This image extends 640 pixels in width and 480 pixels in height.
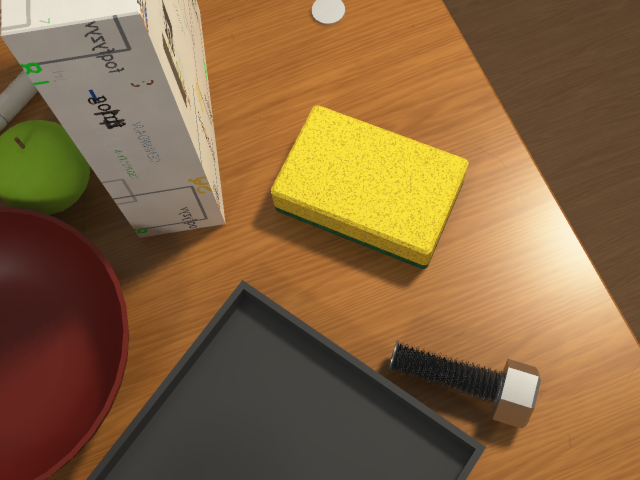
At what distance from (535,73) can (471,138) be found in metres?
1.134

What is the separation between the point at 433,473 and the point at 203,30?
1.110 feet

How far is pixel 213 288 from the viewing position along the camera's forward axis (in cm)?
49.7

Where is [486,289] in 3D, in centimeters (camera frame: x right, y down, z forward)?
(10.2, 3.0, 48.8)

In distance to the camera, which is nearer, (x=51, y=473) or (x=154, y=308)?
(x=51, y=473)

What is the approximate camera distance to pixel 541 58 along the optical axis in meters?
1.594

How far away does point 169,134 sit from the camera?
0.401 meters

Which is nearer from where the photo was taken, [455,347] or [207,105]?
[455,347]

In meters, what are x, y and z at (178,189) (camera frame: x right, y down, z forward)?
(-0.081, -0.029, 0.458)

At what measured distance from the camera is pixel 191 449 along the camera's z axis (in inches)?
18.05

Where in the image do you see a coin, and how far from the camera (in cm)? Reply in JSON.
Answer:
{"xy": [328, 11], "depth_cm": 56.8}

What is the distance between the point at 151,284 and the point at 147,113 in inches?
5.91

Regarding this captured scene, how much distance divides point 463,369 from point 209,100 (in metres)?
0.244

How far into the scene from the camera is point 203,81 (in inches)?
20.42

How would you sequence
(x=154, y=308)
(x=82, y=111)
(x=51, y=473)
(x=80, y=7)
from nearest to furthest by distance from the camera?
(x=80, y=7) → (x=82, y=111) → (x=51, y=473) → (x=154, y=308)

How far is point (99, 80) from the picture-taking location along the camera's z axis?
13.80 inches

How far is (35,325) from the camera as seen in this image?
0.490 metres

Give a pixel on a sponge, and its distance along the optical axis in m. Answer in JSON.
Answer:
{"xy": [369, 186], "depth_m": 0.486}

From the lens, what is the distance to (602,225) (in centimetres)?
145.6
